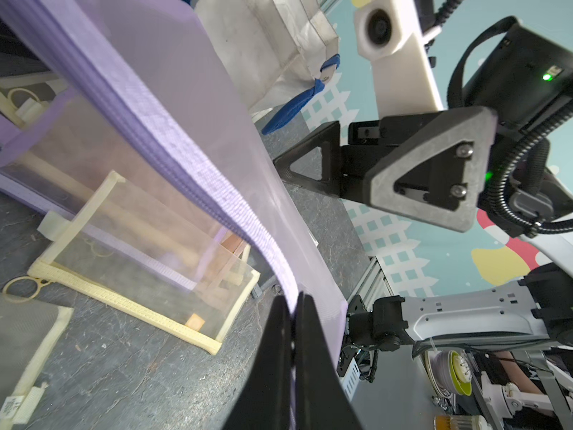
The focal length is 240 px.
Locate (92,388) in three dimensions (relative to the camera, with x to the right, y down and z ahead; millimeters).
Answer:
(-193, 161, 246)

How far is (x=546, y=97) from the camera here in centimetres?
15.2

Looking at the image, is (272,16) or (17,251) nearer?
(17,251)

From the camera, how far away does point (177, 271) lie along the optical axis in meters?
0.31

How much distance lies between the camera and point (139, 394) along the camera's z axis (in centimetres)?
26.9

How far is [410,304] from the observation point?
48.0 centimetres

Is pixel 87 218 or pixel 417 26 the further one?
pixel 87 218

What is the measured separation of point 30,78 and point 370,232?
2.648 feet

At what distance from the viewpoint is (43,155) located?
0.819 ft

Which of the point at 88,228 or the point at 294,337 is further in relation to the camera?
the point at 88,228

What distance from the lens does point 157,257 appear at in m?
0.30

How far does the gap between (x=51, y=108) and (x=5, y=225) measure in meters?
0.12

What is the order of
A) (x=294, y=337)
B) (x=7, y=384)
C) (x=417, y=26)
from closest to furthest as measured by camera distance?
1. (x=294, y=337)
2. (x=417, y=26)
3. (x=7, y=384)

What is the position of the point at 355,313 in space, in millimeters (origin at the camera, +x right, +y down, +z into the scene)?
(174, 229, 604)

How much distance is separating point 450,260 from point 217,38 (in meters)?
0.76

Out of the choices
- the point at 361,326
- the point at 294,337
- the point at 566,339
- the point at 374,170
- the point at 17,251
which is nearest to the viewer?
the point at 294,337

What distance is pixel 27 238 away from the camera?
0.816 feet

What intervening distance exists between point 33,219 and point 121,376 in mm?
181

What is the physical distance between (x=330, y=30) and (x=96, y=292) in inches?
22.95

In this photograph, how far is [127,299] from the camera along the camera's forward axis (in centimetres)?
28.9

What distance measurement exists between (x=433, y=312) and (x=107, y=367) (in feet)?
1.63

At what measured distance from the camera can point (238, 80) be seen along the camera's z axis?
35.6 centimetres

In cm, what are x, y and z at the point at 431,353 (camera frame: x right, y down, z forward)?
(46.5, 41.6, 77.3)
